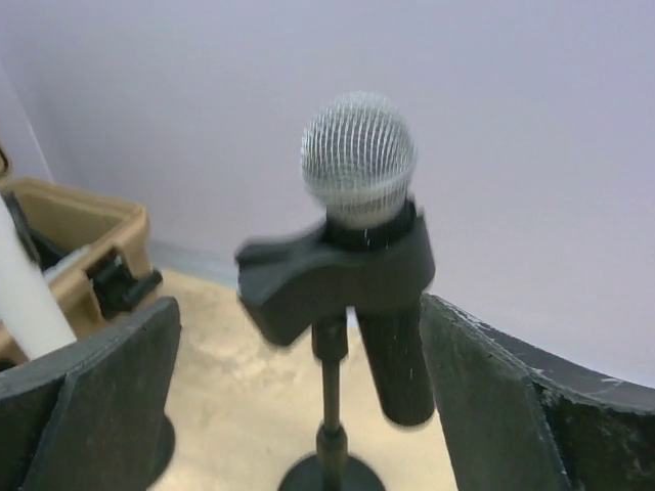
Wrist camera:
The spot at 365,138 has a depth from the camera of 18 cm.
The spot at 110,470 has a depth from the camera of 9 cm.
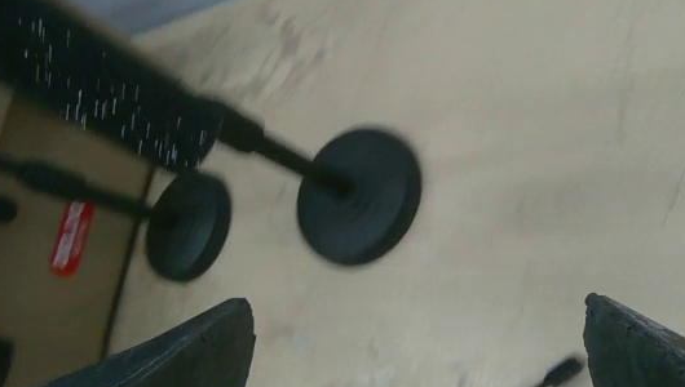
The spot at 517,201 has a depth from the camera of 34 cm.
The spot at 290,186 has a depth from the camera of 49 cm.
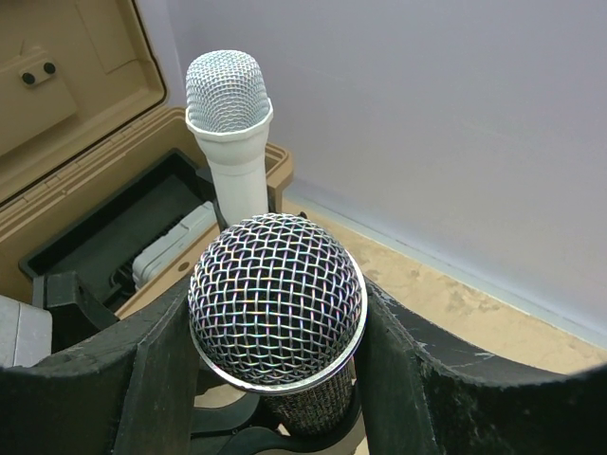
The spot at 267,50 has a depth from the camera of 60 cm.
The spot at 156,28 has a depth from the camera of 65 cm.
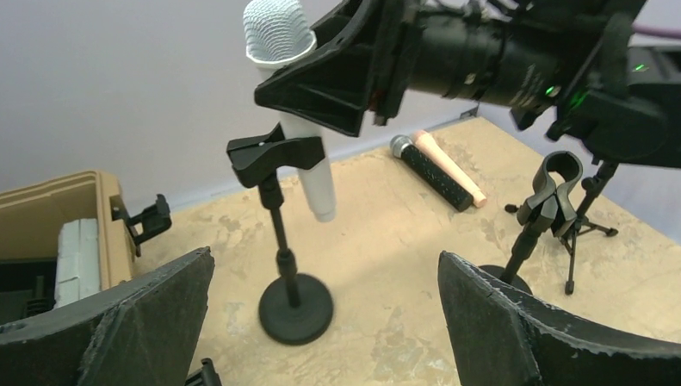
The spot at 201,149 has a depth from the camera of 69 cm.
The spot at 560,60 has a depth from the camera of 23 cm.
